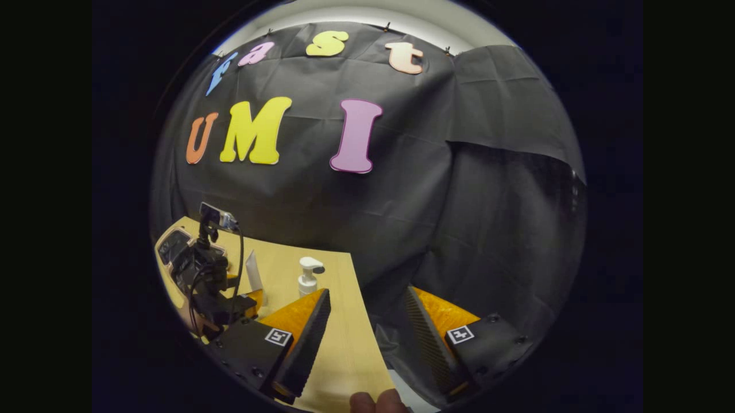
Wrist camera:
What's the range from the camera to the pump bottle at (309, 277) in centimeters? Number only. 40.4
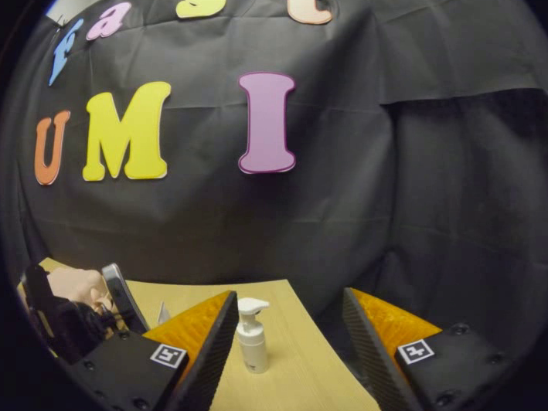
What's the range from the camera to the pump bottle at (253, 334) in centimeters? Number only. 36.8
